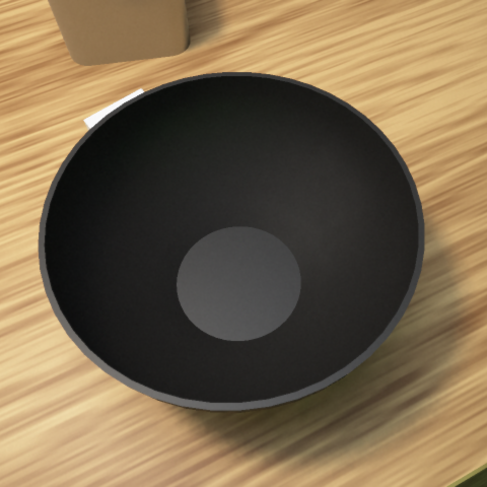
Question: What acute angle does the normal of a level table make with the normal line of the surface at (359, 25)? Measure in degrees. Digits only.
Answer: 0

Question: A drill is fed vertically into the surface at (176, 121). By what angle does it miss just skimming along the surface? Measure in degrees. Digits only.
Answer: 21

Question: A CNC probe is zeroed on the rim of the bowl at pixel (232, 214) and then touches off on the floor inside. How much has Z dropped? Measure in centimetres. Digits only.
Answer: 7.5

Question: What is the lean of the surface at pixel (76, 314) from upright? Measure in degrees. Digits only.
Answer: 16

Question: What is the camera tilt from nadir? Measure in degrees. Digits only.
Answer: 27

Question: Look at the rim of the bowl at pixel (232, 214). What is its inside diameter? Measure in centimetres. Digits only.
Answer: 16.6

